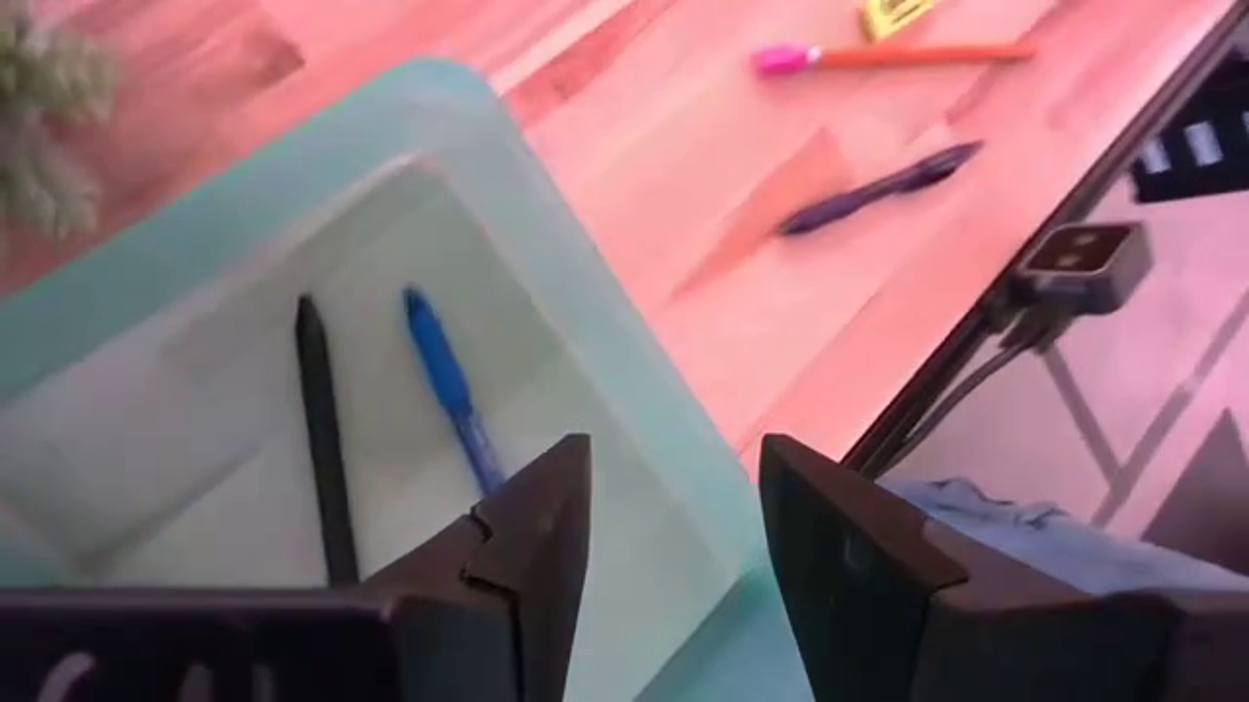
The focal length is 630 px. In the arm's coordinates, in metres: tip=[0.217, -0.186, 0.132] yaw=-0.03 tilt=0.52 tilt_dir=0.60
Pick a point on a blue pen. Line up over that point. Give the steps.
Blue pen: at (451, 392)
Spot straight below the gripper: (493, 390)
Error right in the picture: about -0.016 m
Error up in the picture: about 0.000 m
Picture right, in the arm's axes = (cos(yaw), sin(yaw)) = (cos(-0.03), sin(-0.03)) = (1.000, -0.030)
Picture up, in the arm's axes = (-sin(yaw), cos(yaw)) = (0.030, 1.000)
Move = error right * picture right + error up * picture up = -0.016 * (1.000, -0.030) + 0.000 * (0.030, 1.000) = (-0.016, 0.000) m
Target = tip + move = (0.217, -0.186) + (-0.016, 0.000) = (0.201, -0.186) m
Length of the move = sqrt((-0.016)^2 + 0.000^2) = 0.016 m
Lined up before the move (within 0.02 m)? 0.016 < 0.02, so yes
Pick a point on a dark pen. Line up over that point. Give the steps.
Dark pen: at (322, 439)
Spot straight below the gripper: (493, 390)
Error right in the picture: about -0.061 m
Error up in the picture: about -0.015 m
Picture right, in the arm's axes = (cos(yaw), sin(yaw)) = (cos(-0.03), sin(-0.03)) = (1.000, -0.030)
Picture up, in the arm's axes = (-sin(yaw), cos(yaw)) = (0.030, 1.000)
Move = error right * picture right + error up * picture up = -0.061 * (1.000, -0.030) + (-0.015) * (0.030, 1.000) = (-0.061, -0.013) m
Target = tip + move = (0.217, -0.186) + (-0.061, -0.013) = (0.156, -0.199) m
Length of the move = sqrt((-0.061)^2 + (-0.013)^2) = 0.062 m
Lined up before the move (within 0.02 m)? 0.062 >= 0.02, so no
